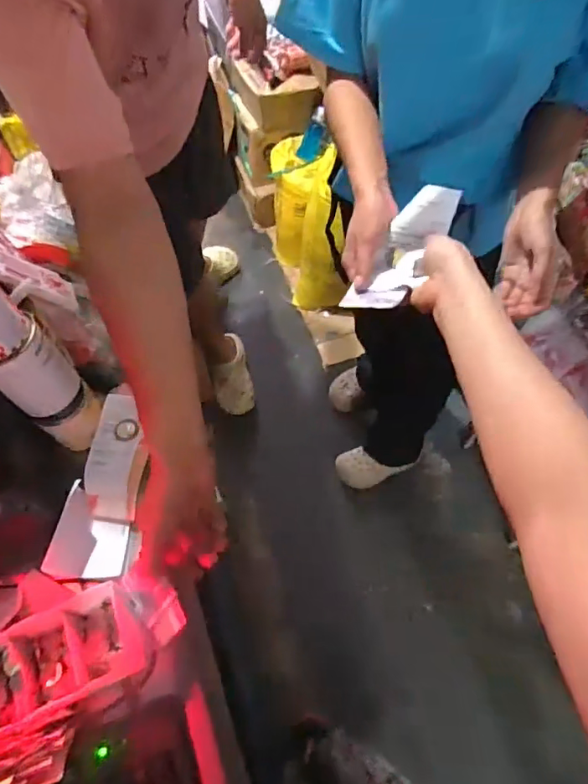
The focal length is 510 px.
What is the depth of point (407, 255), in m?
0.56
